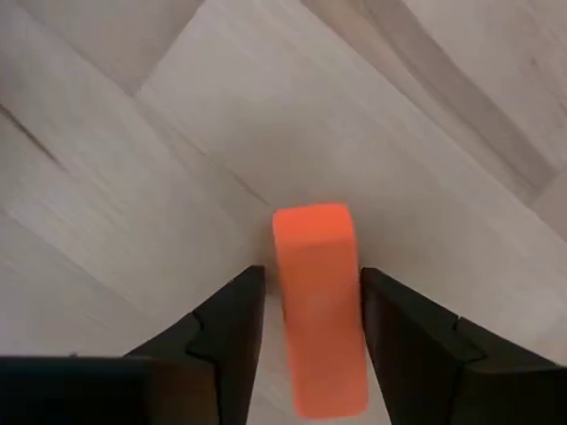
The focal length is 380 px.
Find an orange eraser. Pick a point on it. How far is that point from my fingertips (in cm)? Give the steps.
Where the fingertips would meet: pixel (310, 283), depth ≈ 11.0 cm
Orange eraser: pixel (314, 235), depth ≈ 9.4 cm
Ahead = object depth − fingertip depth = 9.4 − 11.0 = -1.6 cm
Right of the fingertips ≈ 0.0 cm
Down from the fingertips ≈ -1.4 cm
Total distance = √(ahead² + right² + down²) = √((-1.6)² + 0.0² + (-1.4)²) = 2.1 cm
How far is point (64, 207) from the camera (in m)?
0.10
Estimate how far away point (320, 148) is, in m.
0.10
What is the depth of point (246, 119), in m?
0.10
